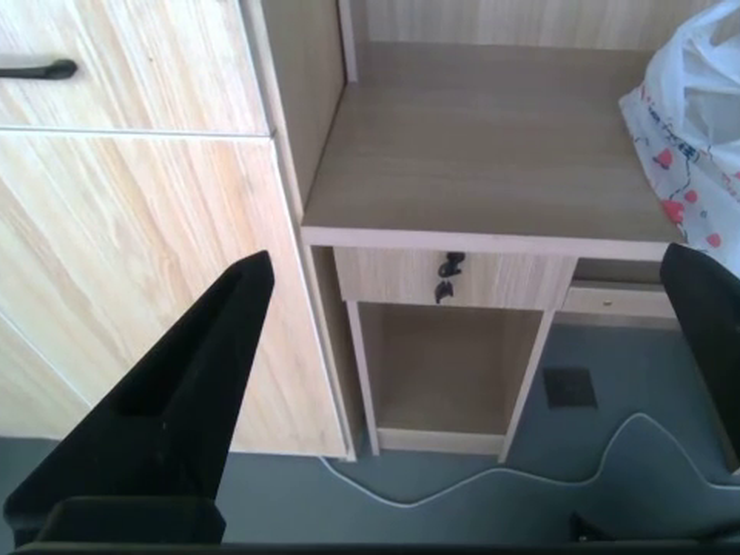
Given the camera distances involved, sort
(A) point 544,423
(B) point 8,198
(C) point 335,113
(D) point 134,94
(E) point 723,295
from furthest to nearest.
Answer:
(A) point 544,423 > (C) point 335,113 > (B) point 8,198 > (D) point 134,94 > (E) point 723,295

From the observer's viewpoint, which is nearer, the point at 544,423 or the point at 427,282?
the point at 427,282

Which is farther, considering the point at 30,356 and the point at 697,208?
the point at 30,356

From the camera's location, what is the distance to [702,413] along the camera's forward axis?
41.13 inches

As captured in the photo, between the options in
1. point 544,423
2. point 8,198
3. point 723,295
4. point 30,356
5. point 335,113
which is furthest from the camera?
point 544,423

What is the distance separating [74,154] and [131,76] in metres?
0.119

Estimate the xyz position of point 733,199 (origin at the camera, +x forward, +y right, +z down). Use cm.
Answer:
(47.8, 36.6, -7.9)

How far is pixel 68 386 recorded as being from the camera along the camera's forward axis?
0.872 m

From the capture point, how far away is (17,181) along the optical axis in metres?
0.551

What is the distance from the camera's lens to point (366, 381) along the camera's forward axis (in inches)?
33.16

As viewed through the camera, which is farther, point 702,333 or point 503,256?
point 503,256

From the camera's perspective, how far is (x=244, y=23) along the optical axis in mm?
412

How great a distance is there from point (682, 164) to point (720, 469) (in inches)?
30.83

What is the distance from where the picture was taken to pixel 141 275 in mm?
645

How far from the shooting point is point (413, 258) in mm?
592

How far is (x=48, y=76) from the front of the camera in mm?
449

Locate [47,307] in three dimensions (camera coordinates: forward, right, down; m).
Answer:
(0.711, -0.426, 0.041)

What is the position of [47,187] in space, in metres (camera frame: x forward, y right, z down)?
(0.554, -0.331, -0.092)

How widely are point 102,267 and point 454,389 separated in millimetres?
671

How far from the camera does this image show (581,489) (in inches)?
38.35

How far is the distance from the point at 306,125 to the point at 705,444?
103.3cm

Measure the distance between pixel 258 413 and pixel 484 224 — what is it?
54.6 cm

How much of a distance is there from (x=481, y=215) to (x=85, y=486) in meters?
0.528
